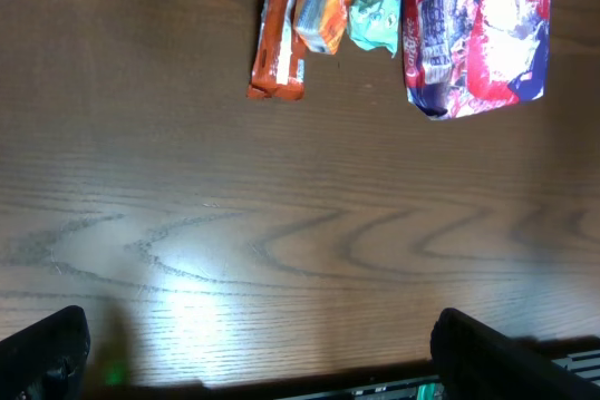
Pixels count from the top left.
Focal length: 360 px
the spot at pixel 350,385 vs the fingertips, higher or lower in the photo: lower
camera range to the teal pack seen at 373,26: 0.301 m
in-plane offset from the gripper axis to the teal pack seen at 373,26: 0.096 m to the right, then 0.071 m up
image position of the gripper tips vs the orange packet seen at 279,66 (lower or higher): lower
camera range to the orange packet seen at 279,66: 0.307 m
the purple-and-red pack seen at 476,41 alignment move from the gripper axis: 0.187 m to the right, then 0.059 m up
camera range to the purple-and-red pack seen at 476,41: 0.307 m
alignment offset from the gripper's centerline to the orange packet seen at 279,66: 0.018 m to the right, then 0.039 m up
